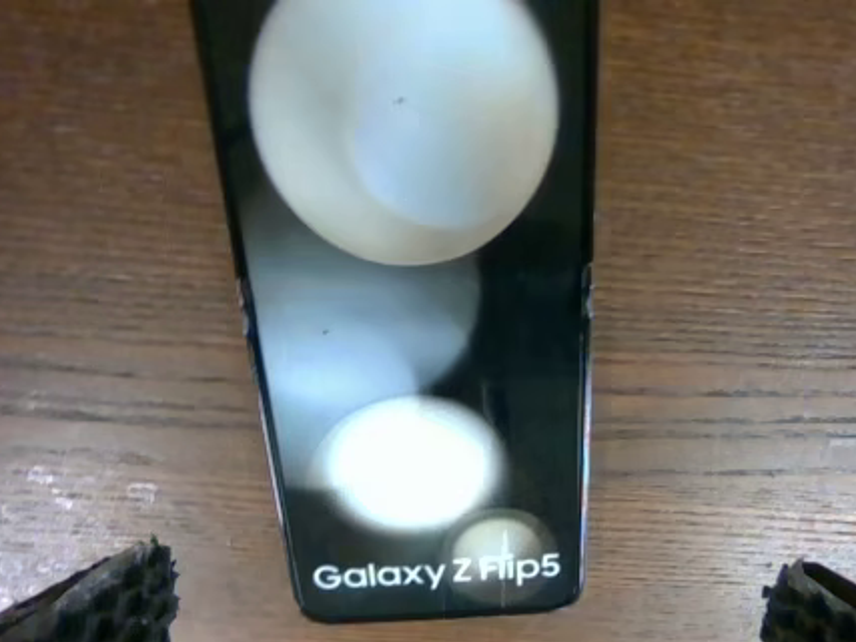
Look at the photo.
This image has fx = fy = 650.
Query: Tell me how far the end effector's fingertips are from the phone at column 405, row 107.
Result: 8.4 cm
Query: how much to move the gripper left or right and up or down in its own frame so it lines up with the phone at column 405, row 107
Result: left 1.3 cm, up 6.2 cm
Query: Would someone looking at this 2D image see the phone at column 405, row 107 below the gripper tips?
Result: no
